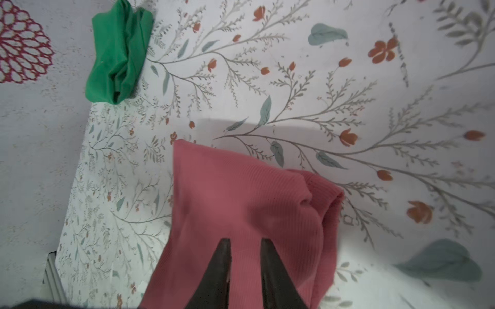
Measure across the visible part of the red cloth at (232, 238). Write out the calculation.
Actual span ≈ 14.2 cm
Opposite edges: (172, 226), (336, 260)
Span in pixels = sqrt((336 - 172)^2 + (260 - 226)^2) = 167 px
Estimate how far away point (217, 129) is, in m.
0.197
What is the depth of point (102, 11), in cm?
49.9
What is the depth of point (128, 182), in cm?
29.5
